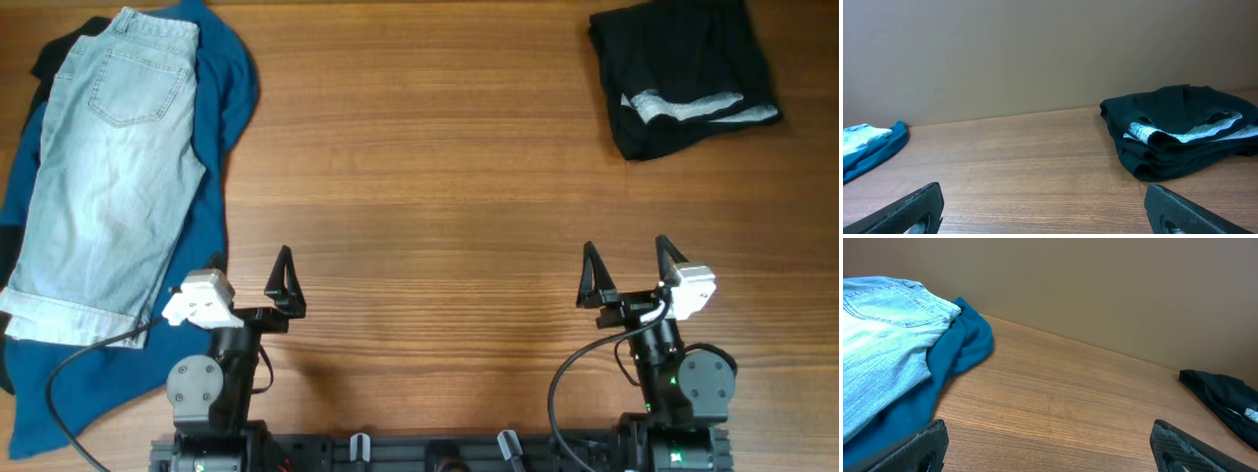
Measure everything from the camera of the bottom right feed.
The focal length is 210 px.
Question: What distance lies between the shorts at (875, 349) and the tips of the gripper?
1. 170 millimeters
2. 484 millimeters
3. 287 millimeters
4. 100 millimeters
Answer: 3. 287 millimeters

